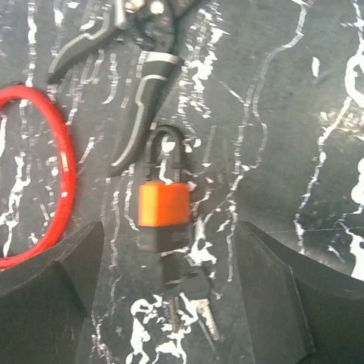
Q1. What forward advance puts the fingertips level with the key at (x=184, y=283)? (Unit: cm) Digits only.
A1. 1.8

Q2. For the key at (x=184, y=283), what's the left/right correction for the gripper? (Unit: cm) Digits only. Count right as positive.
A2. +1.6

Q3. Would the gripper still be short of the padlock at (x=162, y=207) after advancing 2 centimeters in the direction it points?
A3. Yes

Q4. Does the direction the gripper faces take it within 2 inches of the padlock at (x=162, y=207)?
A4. Yes

